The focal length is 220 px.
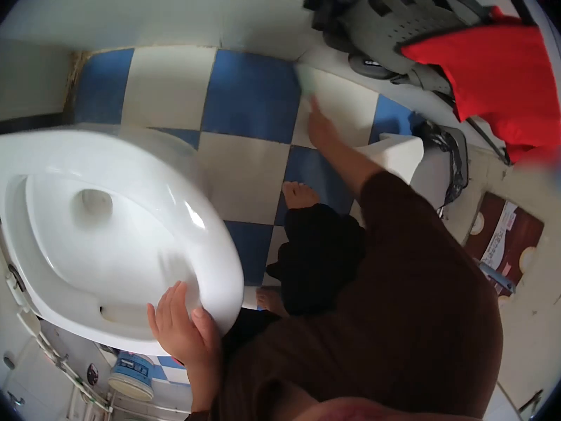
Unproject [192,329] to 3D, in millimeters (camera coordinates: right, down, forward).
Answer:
(-112, 154, 233)

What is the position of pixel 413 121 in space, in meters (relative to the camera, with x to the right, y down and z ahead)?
(0.473, -0.313, 0.609)

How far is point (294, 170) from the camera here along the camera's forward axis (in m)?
0.611

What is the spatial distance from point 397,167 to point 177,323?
550 millimetres

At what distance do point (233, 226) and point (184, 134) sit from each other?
0.980 ft

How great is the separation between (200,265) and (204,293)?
4.5 centimetres

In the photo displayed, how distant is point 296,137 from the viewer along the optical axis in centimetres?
57.3

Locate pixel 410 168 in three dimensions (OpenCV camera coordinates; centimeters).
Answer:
(34.6, -10.9, 49.0)

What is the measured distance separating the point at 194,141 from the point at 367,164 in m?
0.429

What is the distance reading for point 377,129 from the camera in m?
0.602

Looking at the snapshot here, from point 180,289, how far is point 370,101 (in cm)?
68.1

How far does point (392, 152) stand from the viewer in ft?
1.528

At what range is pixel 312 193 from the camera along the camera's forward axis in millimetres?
620

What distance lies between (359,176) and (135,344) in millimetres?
525

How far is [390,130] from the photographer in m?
0.610

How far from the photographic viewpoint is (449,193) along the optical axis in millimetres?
582

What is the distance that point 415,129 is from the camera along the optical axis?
2.022 feet

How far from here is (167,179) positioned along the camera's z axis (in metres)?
0.178
